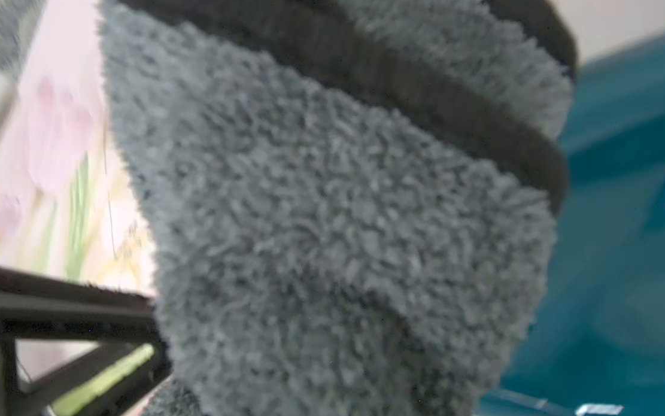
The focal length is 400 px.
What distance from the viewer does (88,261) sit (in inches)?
13.02

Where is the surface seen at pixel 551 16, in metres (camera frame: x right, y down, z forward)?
(0.034, -0.028, 0.060)

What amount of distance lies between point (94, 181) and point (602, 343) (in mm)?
361

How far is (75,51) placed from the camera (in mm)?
360

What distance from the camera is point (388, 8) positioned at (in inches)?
2.31

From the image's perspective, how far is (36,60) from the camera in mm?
387

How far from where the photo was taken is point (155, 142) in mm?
53

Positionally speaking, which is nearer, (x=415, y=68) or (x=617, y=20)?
(x=415, y=68)

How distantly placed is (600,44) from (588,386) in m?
0.145

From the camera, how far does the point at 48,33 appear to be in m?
0.382

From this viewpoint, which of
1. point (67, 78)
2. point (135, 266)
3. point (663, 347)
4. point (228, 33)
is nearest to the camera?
point (228, 33)

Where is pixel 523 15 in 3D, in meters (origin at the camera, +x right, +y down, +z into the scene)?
(0.029, -0.028, 0.060)

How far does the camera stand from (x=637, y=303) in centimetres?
17.4

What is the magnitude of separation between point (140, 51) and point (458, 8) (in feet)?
0.152

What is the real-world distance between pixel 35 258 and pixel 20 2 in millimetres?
259

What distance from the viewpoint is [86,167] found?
341 millimetres

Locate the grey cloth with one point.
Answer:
(322,196)

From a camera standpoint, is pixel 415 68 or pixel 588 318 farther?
pixel 588 318
